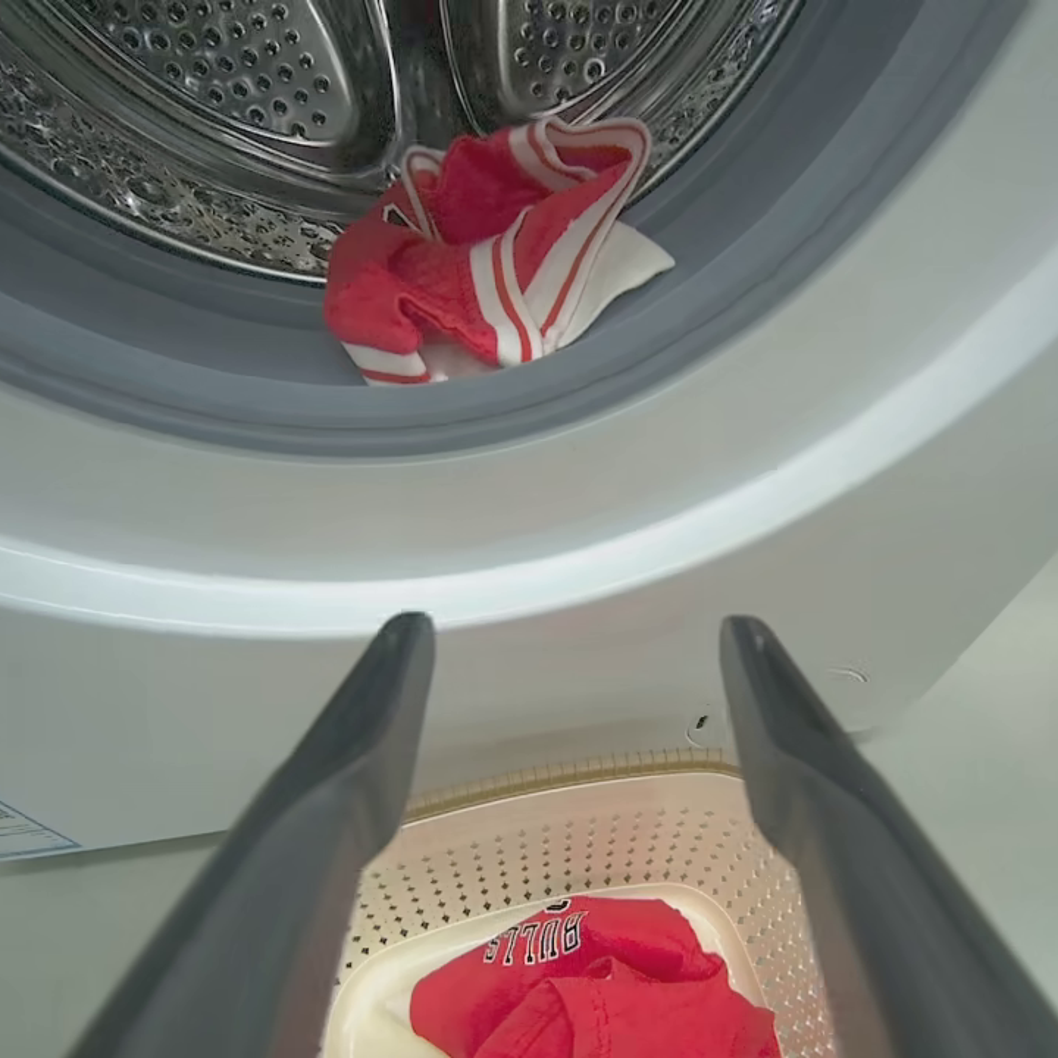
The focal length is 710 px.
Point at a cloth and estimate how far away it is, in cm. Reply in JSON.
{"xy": [488, 259], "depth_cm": 24.1}
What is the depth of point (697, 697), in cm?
38.6
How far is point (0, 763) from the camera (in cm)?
31.0
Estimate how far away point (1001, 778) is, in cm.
50.7
